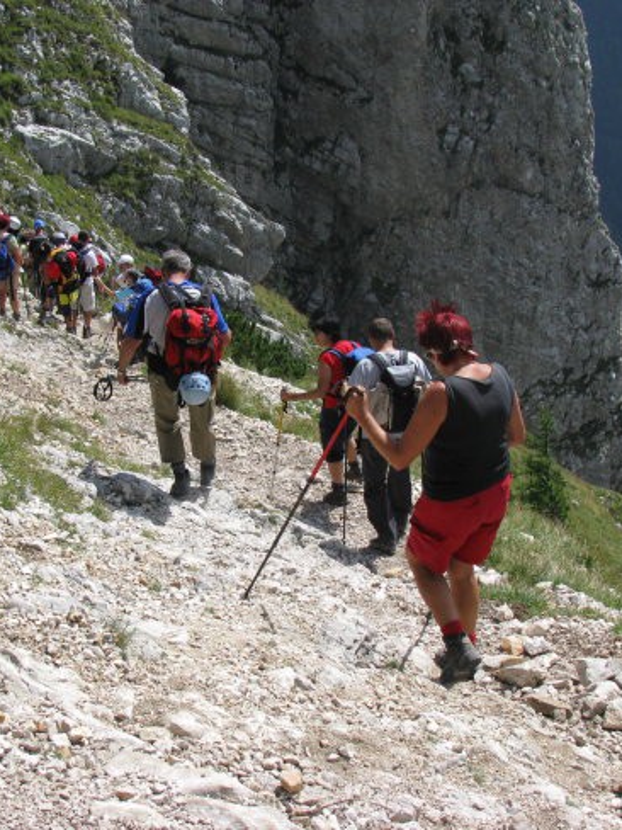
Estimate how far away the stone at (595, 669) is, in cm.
734.8
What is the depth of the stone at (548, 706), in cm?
680.1
